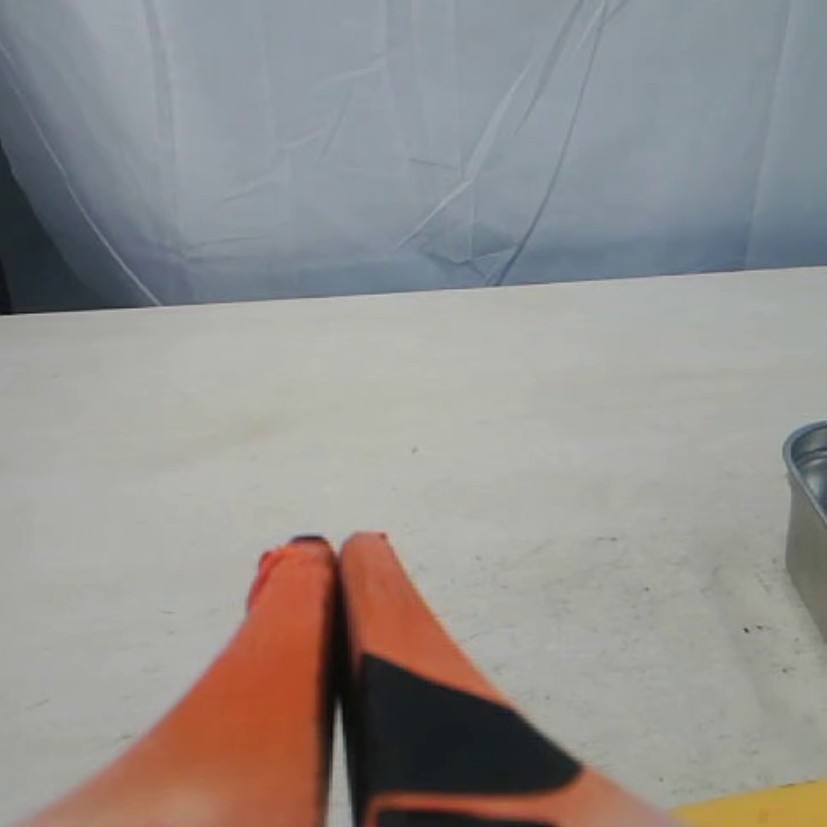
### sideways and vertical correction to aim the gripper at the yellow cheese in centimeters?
right 16.1, down 16.9

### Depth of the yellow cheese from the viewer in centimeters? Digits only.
29.4

